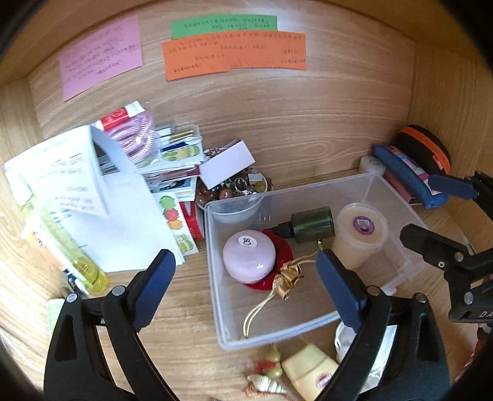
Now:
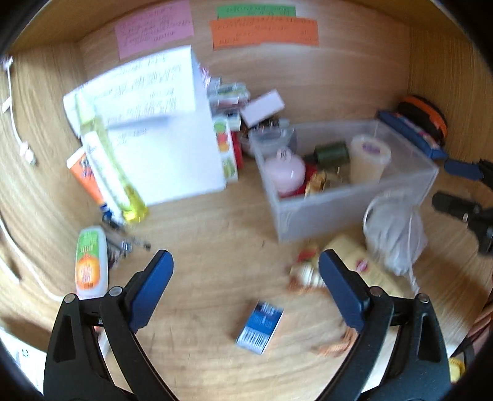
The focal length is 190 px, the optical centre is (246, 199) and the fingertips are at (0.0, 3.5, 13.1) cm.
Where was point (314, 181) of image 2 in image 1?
[284, 278]
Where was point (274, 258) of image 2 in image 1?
[233, 360]
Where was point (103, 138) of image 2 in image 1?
[44, 219]
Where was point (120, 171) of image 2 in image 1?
[68, 247]
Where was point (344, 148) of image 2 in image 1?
[328, 218]
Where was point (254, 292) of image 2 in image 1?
[212, 390]
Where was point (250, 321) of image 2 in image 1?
out of view
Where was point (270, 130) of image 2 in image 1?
[235, 196]
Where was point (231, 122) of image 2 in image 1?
[182, 192]
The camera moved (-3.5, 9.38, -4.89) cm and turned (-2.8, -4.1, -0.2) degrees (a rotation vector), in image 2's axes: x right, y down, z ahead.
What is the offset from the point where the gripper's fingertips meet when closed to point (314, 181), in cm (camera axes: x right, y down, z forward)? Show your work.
In image 1: (284, 278)
Lens distortion: small
Corrected for the turn = (284, 278) rotated by (2.8, 4.1, 0.2) degrees = (297, 269)
Disparity in y = 269 - 181 = 88 px
Pixels from centre = 269 - 199 = 70 px
Depth = (focal length * move down - pixels from centre * move ahead) / disparity = (190 * 9.38 - 70 * (-4.89)) / 88 = (1782.2 - (-342.3)) / 88 = 2124.5 / 88 = 24.1 cm
Right of the camera: about 9.1 cm
Down from the camera: about -2.4 cm
From the fingertips = (right, down, depth) - fingertips = (9.1, -2.4, 24.1) - (0.0, 3.5, 13.1) = (9.1, -5.9, 11.0) cm
Between the fingers? no
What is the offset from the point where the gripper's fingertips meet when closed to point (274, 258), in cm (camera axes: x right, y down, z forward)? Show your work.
In image 1: (233, 360)
Lens distortion: too large to triangulate
Depth: about 20.1 cm
Right of the camera: about 3.1 cm
Down from the camera: about 6.4 cm
From the fingertips = (right, down, depth) - fingertips = (3.1, 6.4, 20.1) - (0.0, 3.5, 13.1) = (3.1, 2.9, 7.0) cm
Between the fingers? no
